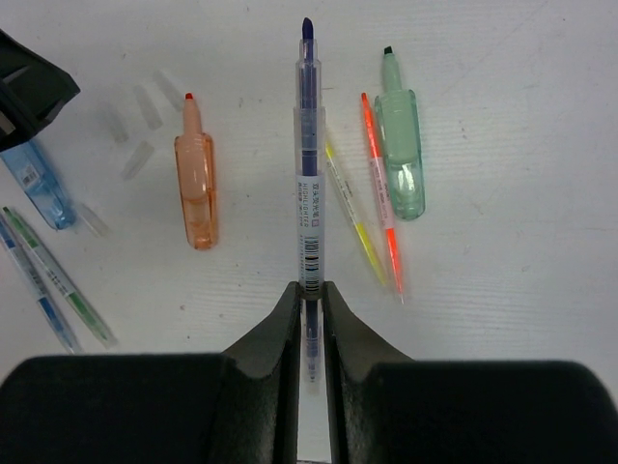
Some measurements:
| the spot at pixel (120, 240) distance from viewpoint | 30 centimeters |
| the spot at pixel (169, 278) depth value | 29 centimeters |
| the spot at pixel (220, 219) camera range | 28 centimeters |
| the spot at pixel (486, 234) z distance from camera | 25 centimeters |
| the spot at pixel (232, 118) camera range | 28 centimeters |
